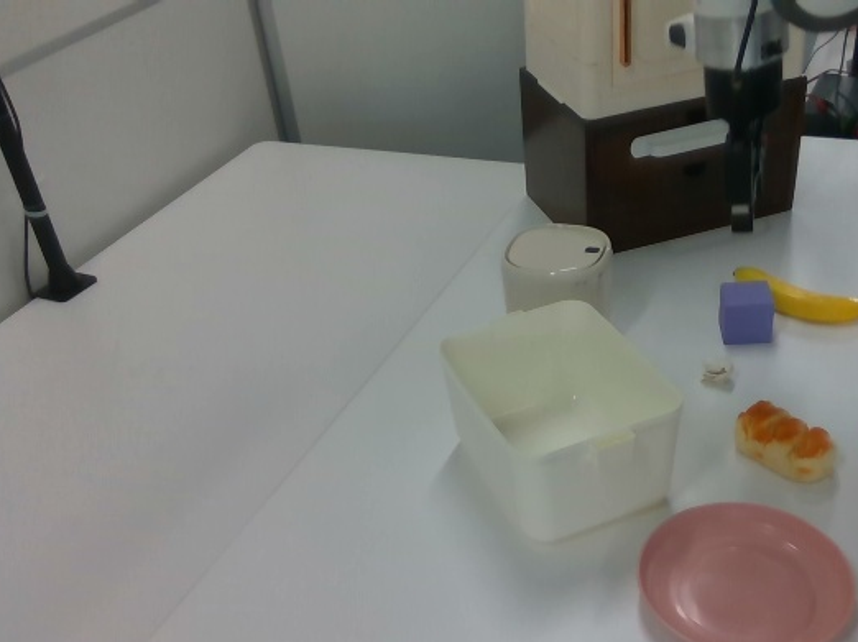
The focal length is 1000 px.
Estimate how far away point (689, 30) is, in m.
0.967
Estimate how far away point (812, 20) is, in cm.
81.7
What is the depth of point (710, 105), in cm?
98.9
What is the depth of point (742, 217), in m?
1.018
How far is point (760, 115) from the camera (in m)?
0.971
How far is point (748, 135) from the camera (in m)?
0.981
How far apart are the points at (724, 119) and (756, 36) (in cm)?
8.8
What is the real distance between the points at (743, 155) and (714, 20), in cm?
12.7
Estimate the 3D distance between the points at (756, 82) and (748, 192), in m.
0.103
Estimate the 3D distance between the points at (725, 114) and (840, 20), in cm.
17.8
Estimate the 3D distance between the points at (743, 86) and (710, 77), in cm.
3.4
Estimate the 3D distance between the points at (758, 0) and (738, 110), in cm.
10.5
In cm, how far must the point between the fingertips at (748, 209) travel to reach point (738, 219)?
6.0
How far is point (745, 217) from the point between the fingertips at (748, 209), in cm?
6.0
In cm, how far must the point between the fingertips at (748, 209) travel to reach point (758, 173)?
7.7
